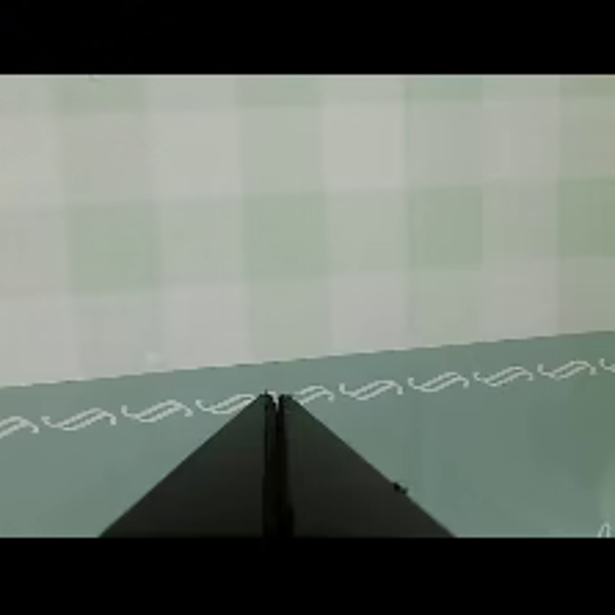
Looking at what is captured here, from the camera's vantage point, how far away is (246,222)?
30.8 cm

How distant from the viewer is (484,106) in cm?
32.4

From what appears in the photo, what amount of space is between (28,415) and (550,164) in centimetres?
27.8

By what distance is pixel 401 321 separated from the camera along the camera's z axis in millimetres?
329

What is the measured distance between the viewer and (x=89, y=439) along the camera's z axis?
306 millimetres

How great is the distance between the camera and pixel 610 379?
355 mm

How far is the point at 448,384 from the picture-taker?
13.29 inches

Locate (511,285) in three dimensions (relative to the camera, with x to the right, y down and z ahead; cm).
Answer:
(10.3, -1.1, 33.8)

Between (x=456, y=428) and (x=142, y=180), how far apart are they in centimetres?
19.7

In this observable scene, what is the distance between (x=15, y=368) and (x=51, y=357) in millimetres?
16

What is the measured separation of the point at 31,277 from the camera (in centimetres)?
29.3

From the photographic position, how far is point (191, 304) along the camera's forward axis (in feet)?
1.01

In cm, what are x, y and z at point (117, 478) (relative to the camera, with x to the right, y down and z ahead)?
(-9.0, 8.1, 31.0)

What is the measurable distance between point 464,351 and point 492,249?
53 millimetres

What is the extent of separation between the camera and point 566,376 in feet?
1.15

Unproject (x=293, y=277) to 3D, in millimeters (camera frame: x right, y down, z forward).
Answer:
(-7, -14, 316)

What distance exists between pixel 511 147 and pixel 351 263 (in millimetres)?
98

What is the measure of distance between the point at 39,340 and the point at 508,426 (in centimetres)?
23.6
